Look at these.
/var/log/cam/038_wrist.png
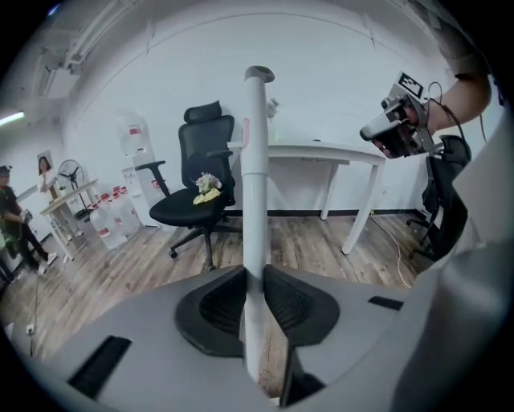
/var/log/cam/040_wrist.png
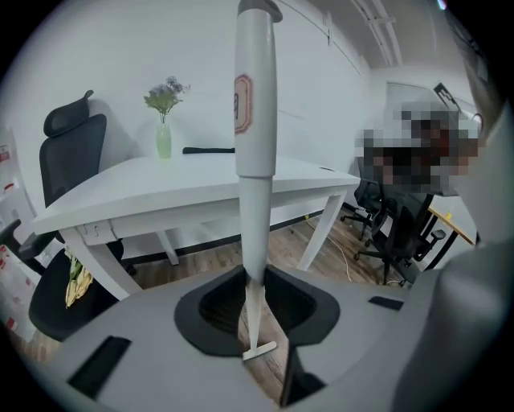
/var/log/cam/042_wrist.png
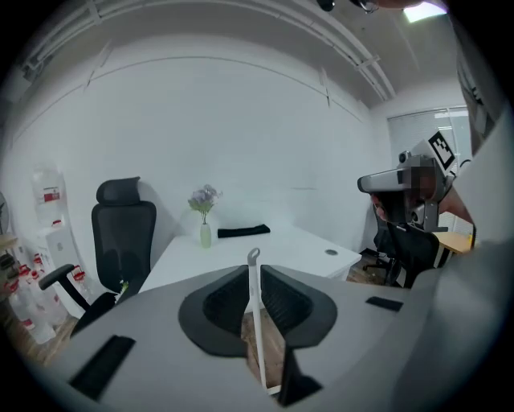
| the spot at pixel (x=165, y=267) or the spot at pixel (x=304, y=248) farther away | the spot at pixel (x=304, y=248) |
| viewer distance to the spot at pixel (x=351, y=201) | 1.333 m |
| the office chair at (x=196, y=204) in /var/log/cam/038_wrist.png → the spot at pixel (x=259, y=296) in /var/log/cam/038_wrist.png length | 0.696 m |
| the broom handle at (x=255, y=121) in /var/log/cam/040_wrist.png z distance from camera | 0.058 m |
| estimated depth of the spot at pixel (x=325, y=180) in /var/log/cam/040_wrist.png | 0.267 m |
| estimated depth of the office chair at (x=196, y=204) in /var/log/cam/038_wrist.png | 0.693 m |
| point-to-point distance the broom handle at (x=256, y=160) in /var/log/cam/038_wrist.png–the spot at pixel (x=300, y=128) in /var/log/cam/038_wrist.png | 1.121 m |
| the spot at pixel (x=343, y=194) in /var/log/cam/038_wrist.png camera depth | 1.178 m |
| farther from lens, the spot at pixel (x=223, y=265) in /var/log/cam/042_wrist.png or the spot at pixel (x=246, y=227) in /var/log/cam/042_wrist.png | the spot at pixel (x=246, y=227) in /var/log/cam/042_wrist.png |
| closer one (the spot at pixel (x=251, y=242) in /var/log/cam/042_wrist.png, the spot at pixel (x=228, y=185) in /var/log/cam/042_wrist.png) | the spot at pixel (x=251, y=242) in /var/log/cam/042_wrist.png |
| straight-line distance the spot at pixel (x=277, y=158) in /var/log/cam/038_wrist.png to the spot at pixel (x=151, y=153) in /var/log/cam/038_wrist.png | 1.397 m |
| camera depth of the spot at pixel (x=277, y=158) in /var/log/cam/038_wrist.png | 1.085 m |
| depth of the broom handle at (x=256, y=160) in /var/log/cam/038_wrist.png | 0.100 m |
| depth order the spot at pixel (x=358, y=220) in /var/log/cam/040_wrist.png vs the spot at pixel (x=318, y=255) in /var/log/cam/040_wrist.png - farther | the spot at pixel (x=358, y=220) in /var/log/cam/040_wrist.png |
